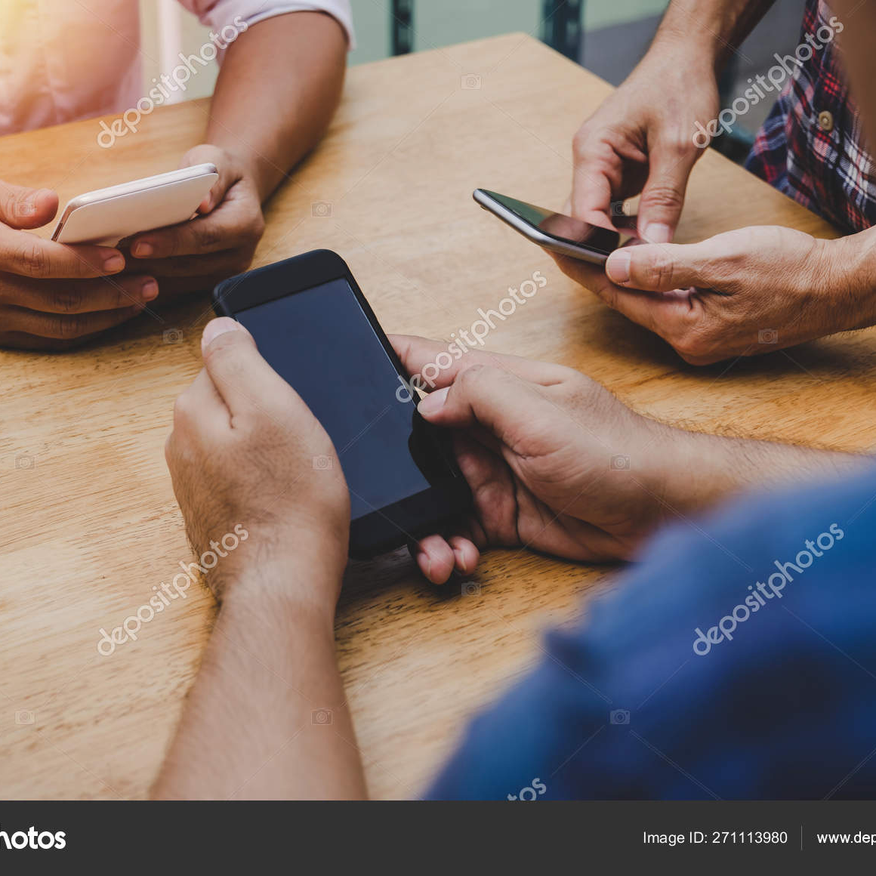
What's the range from the camera to the white smartphone near (135, 207) (centimetres)? Roughly is fine. Tell me briefly.
=> About 76 centimetres.
